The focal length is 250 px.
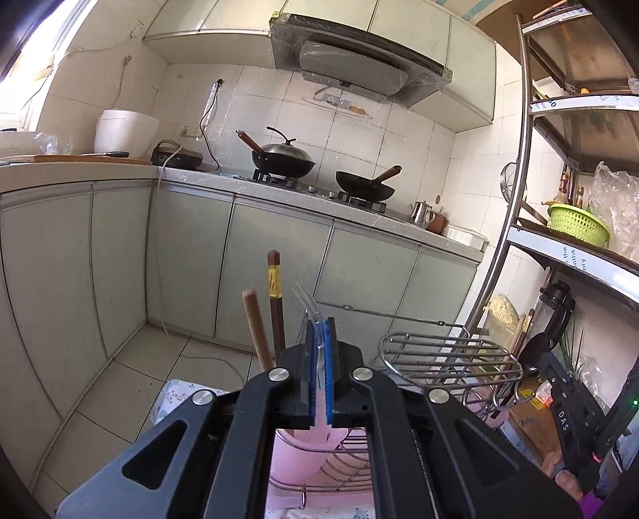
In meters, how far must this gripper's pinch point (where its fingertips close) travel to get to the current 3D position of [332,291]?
0.899

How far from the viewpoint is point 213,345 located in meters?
1.074

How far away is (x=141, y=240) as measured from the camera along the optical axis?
0.828 meters

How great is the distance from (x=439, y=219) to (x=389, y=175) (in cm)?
57.3

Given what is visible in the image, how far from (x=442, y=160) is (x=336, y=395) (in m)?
1.769

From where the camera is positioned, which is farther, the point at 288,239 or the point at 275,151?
the point at 275,151

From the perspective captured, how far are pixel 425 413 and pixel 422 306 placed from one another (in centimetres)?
113.6

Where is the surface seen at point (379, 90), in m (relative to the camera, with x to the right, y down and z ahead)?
(0.356, -1.053, 1.194)

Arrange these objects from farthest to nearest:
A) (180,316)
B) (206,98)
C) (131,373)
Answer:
(206,98) → (180,316) → (131,373)

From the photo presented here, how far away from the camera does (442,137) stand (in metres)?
1.394

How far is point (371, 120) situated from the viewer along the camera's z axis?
133.4cm

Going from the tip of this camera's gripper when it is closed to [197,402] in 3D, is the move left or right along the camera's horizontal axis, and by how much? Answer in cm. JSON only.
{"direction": "left", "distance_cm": 3.8}

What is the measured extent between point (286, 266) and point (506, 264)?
3.209 ft

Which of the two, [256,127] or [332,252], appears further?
[256,127]

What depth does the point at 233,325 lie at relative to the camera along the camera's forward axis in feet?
3.394

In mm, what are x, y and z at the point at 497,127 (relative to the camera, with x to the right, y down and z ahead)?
(1002, -769, 961)

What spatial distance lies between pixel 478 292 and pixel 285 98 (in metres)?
1.532

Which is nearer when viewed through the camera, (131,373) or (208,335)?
(131,373)

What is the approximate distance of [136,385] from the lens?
0.663 metres

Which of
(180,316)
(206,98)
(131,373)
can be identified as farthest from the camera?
(206,98)

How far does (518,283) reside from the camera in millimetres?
785

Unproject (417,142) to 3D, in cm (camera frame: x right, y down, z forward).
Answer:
(63.7, -79.9, 139.5)

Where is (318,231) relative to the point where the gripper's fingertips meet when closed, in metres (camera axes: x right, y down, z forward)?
(-0.006, -0.158, 0.813)

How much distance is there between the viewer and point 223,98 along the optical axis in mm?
1194

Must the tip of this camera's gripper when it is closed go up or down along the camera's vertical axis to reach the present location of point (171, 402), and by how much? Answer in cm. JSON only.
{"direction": "down", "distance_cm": 16.7}

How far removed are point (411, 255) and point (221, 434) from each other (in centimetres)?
104.4

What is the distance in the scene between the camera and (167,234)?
878 mm
